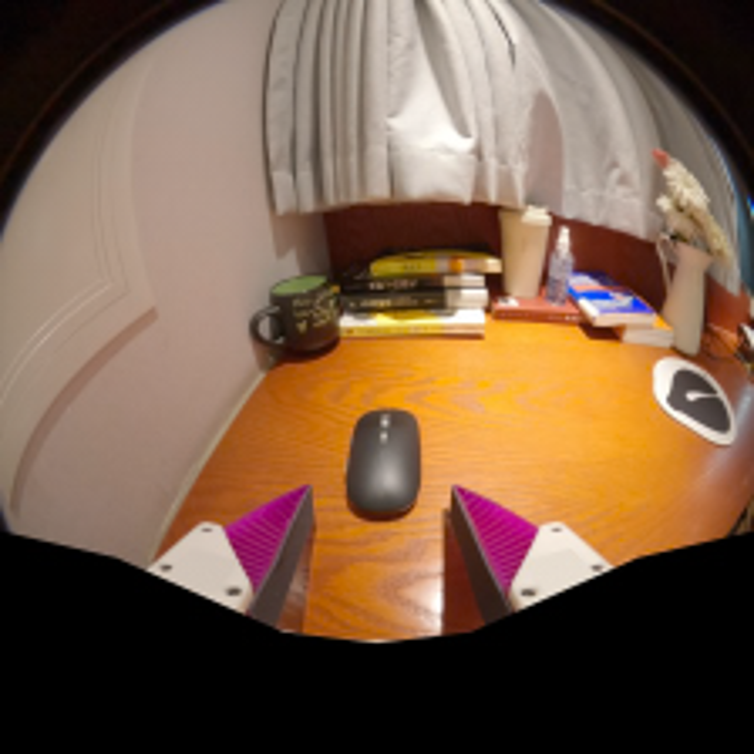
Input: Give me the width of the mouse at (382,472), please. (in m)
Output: 0.055 metres
